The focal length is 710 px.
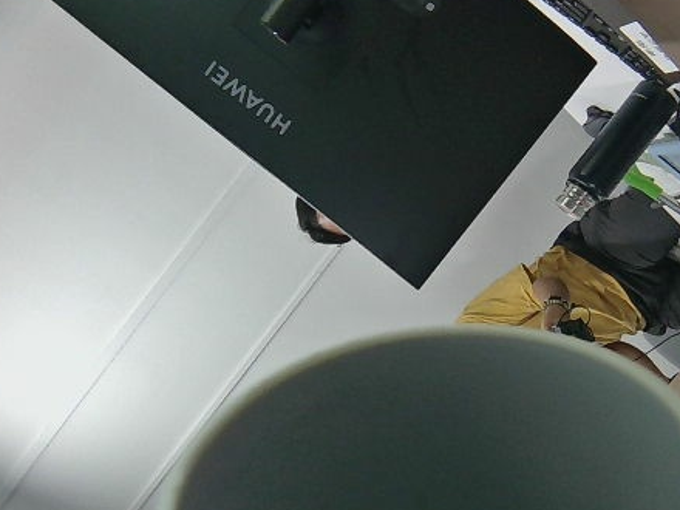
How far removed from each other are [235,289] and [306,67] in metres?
1.908

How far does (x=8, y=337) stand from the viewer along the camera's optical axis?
8.356ft

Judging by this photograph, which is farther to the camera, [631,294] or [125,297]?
[125,297]

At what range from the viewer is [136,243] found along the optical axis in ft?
8.353

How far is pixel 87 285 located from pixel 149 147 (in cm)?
52.5

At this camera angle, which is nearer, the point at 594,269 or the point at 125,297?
the point at 594,269

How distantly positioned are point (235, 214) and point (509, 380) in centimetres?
247.8

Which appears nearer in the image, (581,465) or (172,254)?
(581,465)

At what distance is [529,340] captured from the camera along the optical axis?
0.420 feet

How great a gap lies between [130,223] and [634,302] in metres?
1.675

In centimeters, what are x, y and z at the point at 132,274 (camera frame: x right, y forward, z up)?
(-72.5, 256.4, -6.9)

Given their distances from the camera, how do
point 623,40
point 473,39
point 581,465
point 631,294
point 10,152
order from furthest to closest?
point 10,152 > point 631,294 > point 623,40 > point 473,39 > point 581,465

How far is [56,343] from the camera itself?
2.572 meters

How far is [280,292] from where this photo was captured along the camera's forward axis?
2.645 m

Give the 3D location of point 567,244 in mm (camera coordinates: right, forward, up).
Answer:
(674, 2065, 30)

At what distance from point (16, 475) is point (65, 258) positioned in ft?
2.664

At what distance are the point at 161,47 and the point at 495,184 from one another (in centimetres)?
38.8

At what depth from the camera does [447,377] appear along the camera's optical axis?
0.137m

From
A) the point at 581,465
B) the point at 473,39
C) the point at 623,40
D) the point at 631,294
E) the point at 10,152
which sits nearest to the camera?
the point at 581,465

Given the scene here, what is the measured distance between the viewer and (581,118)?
142.3 centimetres

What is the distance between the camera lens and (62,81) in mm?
2422

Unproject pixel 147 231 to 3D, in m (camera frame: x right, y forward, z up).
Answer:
(-0.665, 2.543, 0.082)

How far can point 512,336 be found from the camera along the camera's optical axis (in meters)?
0.130
